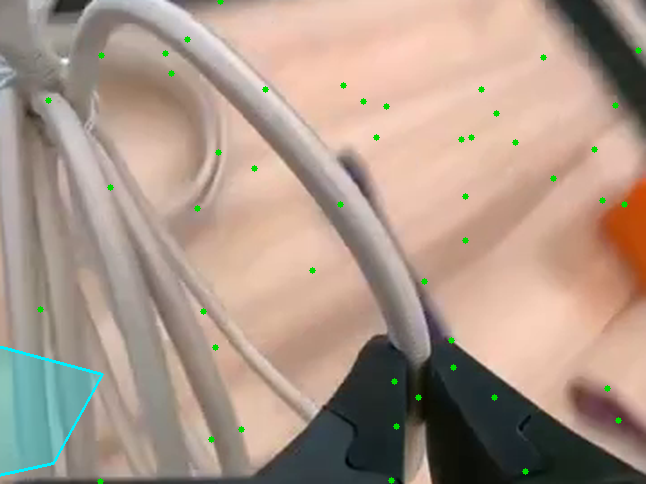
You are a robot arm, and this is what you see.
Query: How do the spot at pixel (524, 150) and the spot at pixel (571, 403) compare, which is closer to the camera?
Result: spot at pixel (571, 403)
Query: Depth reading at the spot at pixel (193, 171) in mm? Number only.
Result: 386
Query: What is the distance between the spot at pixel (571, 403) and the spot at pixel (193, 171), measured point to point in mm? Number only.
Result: 328
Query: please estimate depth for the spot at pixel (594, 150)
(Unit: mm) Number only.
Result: 590
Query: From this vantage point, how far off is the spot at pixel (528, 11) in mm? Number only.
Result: 645
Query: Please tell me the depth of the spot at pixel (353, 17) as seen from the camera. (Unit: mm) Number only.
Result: 515
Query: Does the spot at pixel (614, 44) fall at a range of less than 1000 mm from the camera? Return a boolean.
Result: true
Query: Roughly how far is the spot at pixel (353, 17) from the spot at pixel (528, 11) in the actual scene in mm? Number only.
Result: 248
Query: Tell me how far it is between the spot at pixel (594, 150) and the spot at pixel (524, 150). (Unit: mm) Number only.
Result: 105
